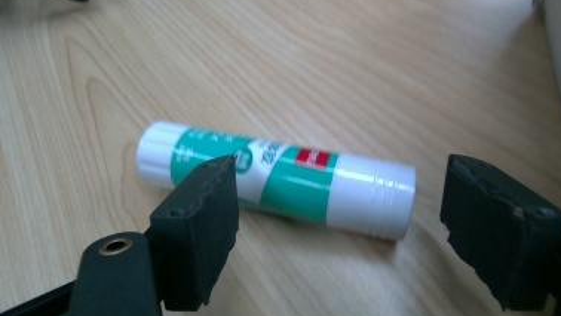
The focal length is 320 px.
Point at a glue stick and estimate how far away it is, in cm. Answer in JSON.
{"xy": [343, 190], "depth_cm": 10.1}
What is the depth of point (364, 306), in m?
0.10
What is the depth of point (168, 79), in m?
0.17
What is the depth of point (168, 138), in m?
0.11
